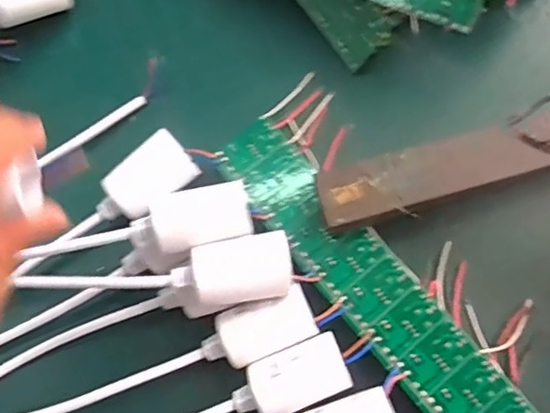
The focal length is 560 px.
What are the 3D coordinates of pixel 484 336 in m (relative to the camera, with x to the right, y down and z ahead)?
(0.106, 0.065, 0.279)

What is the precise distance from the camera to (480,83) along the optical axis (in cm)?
34.2

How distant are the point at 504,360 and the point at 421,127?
0.148m

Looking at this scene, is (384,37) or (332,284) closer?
(332,284)

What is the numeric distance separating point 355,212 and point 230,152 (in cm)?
7.9

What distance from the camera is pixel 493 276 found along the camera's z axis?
0.287 m

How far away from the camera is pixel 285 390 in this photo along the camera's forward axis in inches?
10.19

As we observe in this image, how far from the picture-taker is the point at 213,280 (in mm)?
254

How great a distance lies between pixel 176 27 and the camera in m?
0.347

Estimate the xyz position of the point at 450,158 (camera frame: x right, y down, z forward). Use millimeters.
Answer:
(89, -24, 279)

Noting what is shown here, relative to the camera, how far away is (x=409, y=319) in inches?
10.73

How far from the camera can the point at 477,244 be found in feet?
0.953

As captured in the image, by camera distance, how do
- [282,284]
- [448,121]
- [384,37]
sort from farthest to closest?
1. [448,121]
2. [384,37]
3. [282,284]

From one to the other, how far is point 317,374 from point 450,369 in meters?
0.063

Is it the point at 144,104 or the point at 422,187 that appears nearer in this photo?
the point at 422,187

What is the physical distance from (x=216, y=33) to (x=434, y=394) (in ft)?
0.787

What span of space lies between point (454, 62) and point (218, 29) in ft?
0.486

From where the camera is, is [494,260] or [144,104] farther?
[144,104]

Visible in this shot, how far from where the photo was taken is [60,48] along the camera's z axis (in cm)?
36.1

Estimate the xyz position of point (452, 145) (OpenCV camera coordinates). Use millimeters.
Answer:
(91, -31, 281)

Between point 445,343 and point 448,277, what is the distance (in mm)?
36

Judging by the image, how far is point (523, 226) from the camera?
0.944ft

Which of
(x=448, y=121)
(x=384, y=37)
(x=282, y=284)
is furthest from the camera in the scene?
(x=448, y=121)
